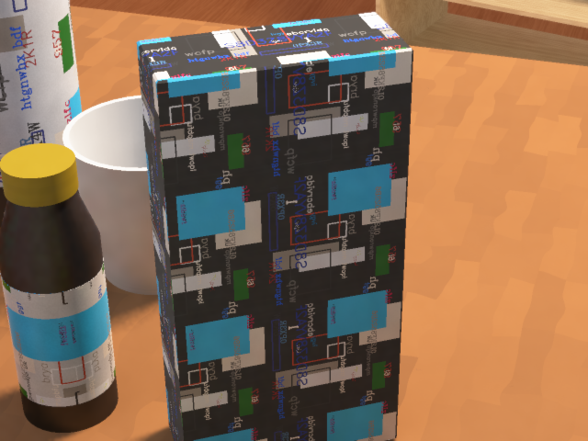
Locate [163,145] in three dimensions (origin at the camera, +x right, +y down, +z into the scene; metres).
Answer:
(-0.045, -0.026, 0.415)

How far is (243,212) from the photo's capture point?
438 millimetres

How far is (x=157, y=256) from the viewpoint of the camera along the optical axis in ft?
1.55

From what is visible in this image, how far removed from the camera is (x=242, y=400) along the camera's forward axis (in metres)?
0.48

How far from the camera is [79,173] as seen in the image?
0.58 meters

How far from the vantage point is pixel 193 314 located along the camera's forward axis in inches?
17.88

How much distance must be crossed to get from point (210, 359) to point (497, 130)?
36.5 centimetres

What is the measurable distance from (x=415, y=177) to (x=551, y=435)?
0.774 feet

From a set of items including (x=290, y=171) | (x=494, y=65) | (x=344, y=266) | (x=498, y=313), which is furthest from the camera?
(x=494, y=65)

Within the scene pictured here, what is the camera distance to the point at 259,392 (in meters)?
0.48

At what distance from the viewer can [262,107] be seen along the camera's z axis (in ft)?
1.37

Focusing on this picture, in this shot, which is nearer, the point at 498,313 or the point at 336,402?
the point at 336,402

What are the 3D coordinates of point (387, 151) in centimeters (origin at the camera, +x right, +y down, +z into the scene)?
(3.5, -2.6, 44.3)

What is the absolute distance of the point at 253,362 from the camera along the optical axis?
1.555ft

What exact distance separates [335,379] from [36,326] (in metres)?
0.13

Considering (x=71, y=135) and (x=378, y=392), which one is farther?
(x=71, y=135)

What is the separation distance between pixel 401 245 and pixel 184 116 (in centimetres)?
10.7

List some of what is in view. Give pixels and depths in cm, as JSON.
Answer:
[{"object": "bottle", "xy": [55, 292], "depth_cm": 48.7}]
